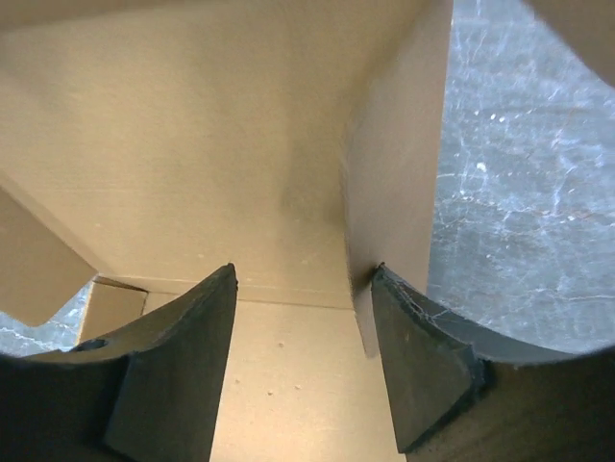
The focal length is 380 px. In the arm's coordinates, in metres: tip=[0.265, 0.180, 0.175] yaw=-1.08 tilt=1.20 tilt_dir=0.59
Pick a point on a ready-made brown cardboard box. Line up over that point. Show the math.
Ready-made brown cardboard box: at (184, 139)
Where the gripper would land: (355, 311)
Error right in the image ~ -0.045 m
Error up in the image ~ 0.055 m
Image right, in the arm's axes = (cos(yaw), sin(yaw)) = (cos(-1.08), sin(-1.08)) = (0.471, -0.882)
Image up, in the arm's axes = (-sin(yaw), cos(yaw)) = (0.882, 0.471)
Move = error right * image right + error up * image up = -0.045 * (0.471, -0.882) + 0.055 * (0.882, 0.471) = (0.027, 0.066) m
New position = tip + move = (0.265, 0.180) + (0.027, 0.066) = (0.292, 0.246) m
Length of the move = sqrt(0.027**2 + 0.066**2) = 0.071 m
Lined up before the move (within 0.02 m)? 0.071 >= 0.02, so no
